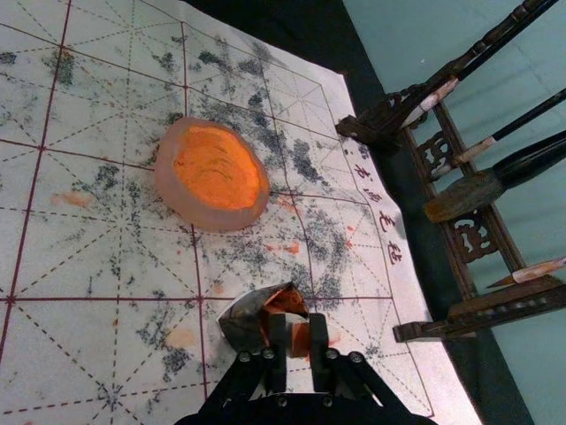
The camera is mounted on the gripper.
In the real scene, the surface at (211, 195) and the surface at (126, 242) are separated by 6.8 cm, point to point.
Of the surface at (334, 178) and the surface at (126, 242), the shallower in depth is the surface at (126, 242).
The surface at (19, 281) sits 17.8 cm from the camera.
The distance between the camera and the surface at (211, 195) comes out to 25.7 cm.
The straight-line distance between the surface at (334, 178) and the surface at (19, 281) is 29.1 cm.
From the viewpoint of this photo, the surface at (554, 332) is 36.0 cm away.
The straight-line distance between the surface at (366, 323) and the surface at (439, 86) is 25.9 cm.
